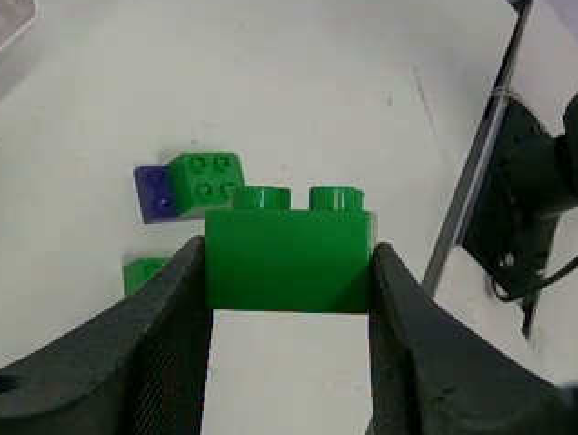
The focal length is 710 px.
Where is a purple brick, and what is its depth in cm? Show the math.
Location: (153, 190)
Opposite edges: (150, 166), (161, 220)
Size in the image = √((161 − 150)² + (220 − 166)²) = 55 px
True size ≈ 3.0 cm
Distance = focal length × true size ÷ size in the image = 710 × 3.0 ÷ 55 = 38.7 cm
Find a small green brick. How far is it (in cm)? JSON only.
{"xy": [133, 268], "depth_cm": 36.8}
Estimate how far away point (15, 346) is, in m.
0.328
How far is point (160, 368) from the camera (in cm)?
9.6
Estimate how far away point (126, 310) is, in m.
0.103
